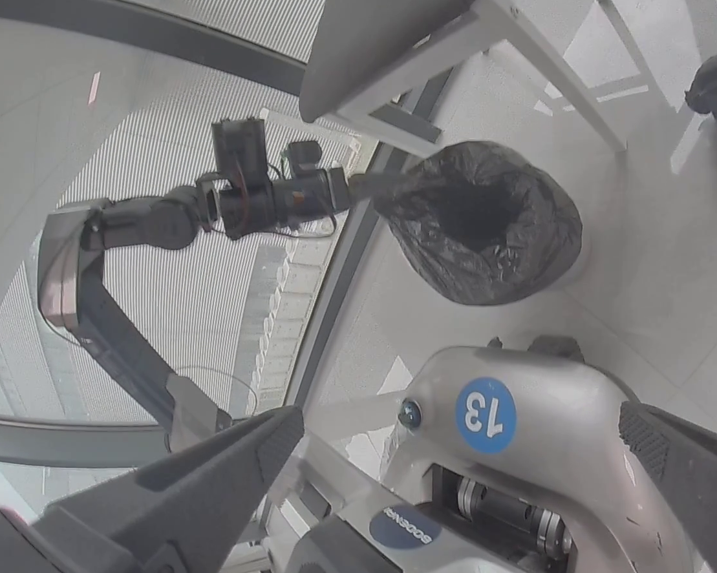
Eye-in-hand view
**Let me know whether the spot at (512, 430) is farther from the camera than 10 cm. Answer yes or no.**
yes

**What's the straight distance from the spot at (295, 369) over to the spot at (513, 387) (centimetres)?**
I get 117.3 cm.

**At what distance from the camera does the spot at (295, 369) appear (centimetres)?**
143.3 cm from the camera.

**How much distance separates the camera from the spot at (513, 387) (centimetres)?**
Looks like 37.4 cm.

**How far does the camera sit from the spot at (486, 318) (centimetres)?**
68.9 cm from the camera.

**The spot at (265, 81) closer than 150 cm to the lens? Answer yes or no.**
yes

